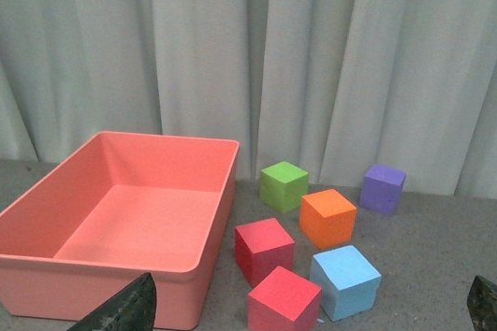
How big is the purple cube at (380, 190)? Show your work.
Real size ≈ 8.2 cm
Opposite edges: (375, 211), (388, 167)
Size in pixels = √((388 - 375)² + (211 - 167)²) = 46 px
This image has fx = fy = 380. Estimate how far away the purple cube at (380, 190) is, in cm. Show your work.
Depth = focal length · real size / size in pixels = 380 · 8.2 / 46 = 67.7 cm
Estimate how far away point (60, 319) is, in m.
0.43
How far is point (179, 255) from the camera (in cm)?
53.3
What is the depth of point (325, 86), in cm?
65.1
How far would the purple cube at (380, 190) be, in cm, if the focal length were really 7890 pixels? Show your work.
Depth = focal length · real size / size in pixels = 7890 · 8.2 / 46 = 1406.5 cm
